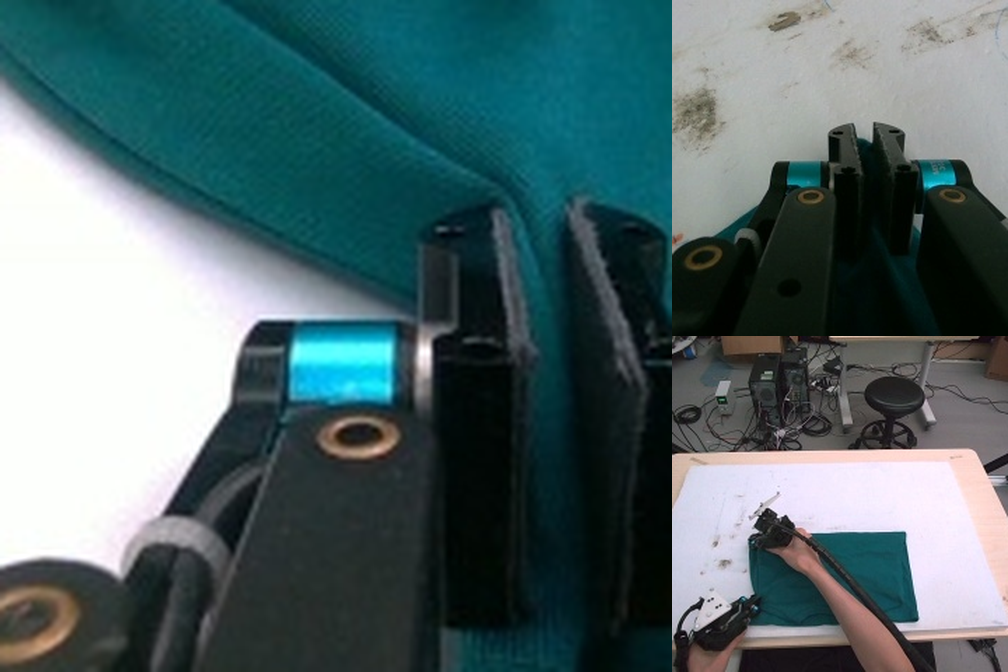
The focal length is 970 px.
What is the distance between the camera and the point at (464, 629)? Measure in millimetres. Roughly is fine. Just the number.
86
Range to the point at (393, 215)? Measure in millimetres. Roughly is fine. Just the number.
108
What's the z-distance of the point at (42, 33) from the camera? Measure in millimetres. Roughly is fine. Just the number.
140
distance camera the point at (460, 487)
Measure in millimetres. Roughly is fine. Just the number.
85
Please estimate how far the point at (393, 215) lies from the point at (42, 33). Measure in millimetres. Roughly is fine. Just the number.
66
